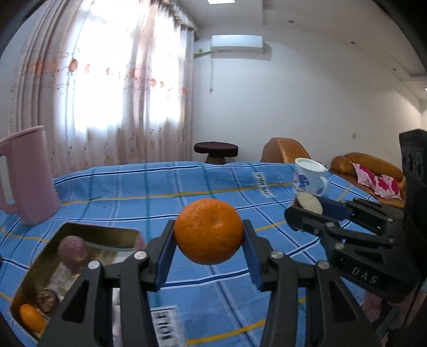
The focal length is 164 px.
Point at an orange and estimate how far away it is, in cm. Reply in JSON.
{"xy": [209, 231], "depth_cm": 9.1}
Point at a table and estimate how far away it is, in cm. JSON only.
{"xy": [160, 187], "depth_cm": 39.2}
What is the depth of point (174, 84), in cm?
185.1
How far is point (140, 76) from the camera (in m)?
1.182
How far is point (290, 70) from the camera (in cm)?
187.8
